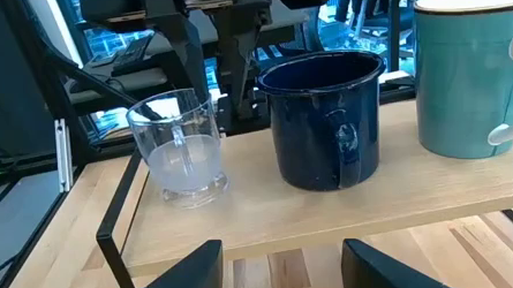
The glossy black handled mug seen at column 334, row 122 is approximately 8.2 centimetres in width.
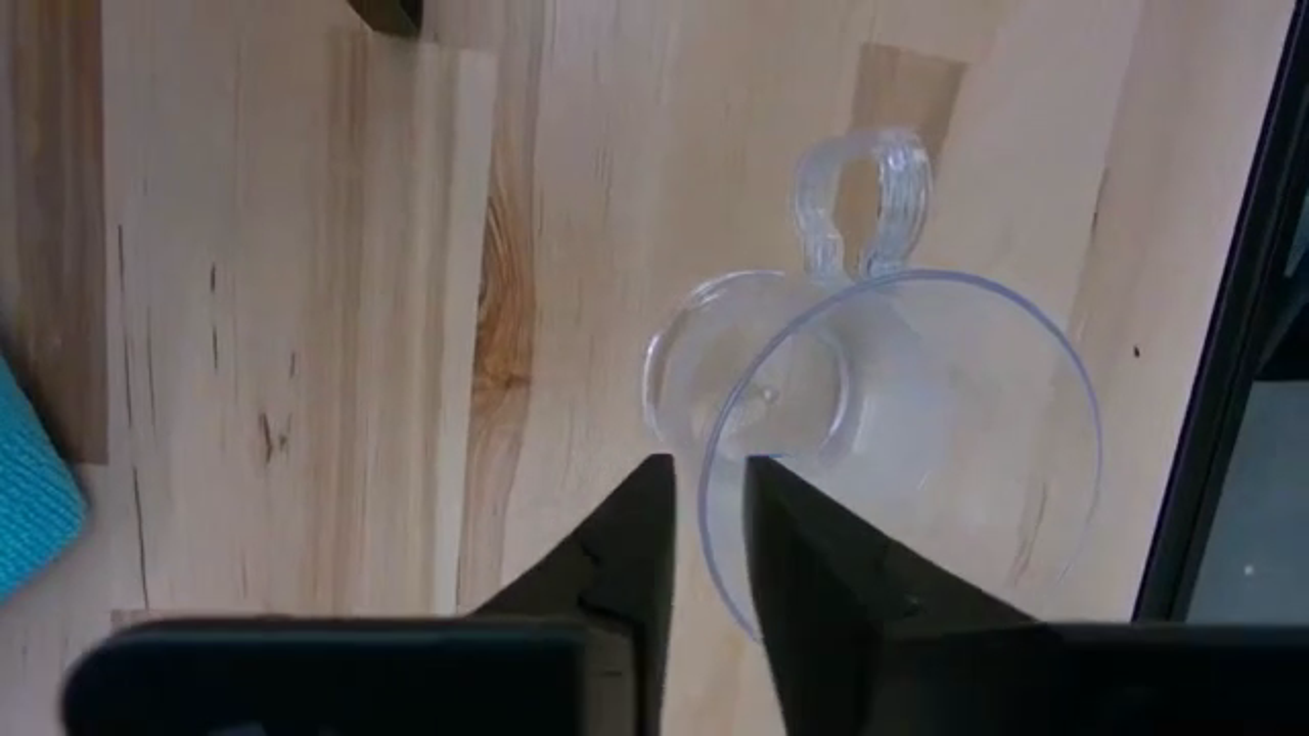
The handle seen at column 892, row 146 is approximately 3.9 centimetres in width.
